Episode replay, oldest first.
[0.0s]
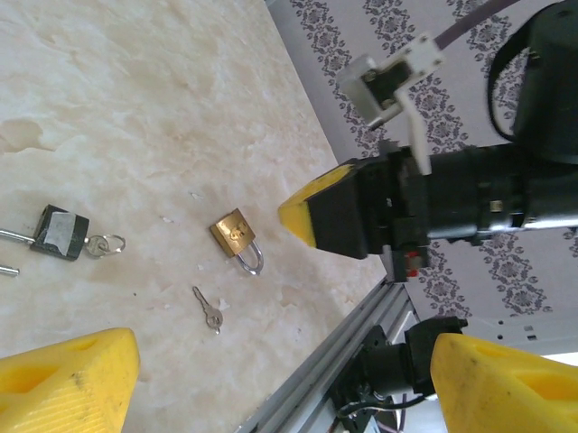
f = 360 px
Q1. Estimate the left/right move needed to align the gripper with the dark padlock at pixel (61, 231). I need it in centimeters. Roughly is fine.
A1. 15 cm to the left

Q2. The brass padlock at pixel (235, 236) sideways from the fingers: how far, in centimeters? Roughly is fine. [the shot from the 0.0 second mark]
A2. 5 cm to the left

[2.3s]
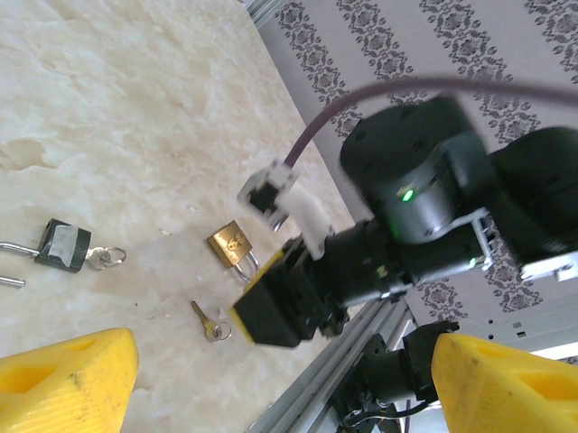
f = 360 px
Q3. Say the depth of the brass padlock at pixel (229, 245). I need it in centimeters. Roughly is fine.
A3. 38 cm

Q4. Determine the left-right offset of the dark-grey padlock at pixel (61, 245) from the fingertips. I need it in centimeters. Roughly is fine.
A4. 16 cm to the left

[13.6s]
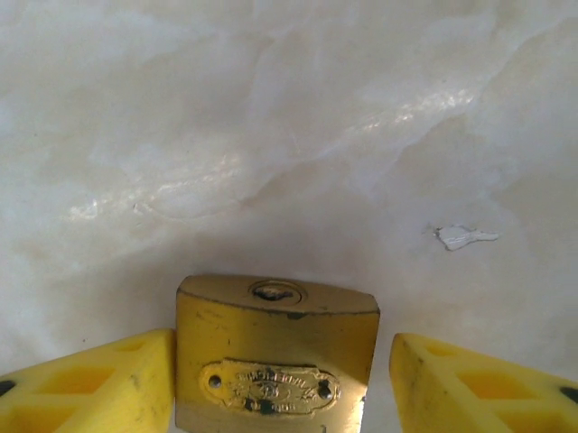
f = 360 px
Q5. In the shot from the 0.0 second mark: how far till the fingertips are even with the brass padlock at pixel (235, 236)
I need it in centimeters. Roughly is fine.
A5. 26 cm

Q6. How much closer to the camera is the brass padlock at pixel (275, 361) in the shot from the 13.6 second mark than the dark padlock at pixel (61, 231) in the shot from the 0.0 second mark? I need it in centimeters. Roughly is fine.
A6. 16 cm

